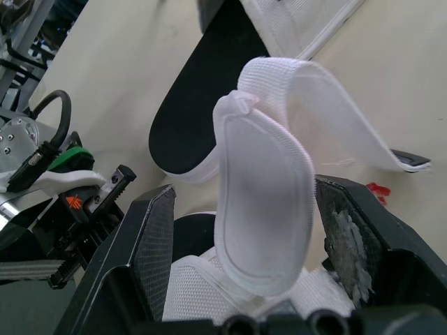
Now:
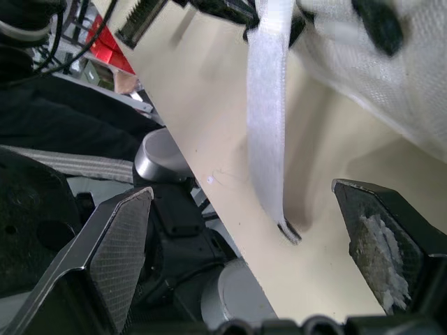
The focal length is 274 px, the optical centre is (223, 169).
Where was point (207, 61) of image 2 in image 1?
hidden
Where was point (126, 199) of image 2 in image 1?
on the gripper
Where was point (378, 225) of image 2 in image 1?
on the gripper
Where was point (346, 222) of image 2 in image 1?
on the gripper
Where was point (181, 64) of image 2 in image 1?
hidden
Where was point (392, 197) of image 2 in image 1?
on the gripper
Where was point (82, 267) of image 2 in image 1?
on the gripper
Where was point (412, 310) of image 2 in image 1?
on the gripper
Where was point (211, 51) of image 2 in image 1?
hidden
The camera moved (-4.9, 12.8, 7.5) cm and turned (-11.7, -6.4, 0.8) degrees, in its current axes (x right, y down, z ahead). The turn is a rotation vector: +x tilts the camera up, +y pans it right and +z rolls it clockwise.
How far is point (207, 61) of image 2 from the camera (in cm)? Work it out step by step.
In image 1: hidden, so can't triangulate
Estimated depth ≈ 20.4 cm
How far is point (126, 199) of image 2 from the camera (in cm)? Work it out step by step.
In image 1: it moves with the camera, so can't triangulate
Estimated depth ≈ 8.4 cm
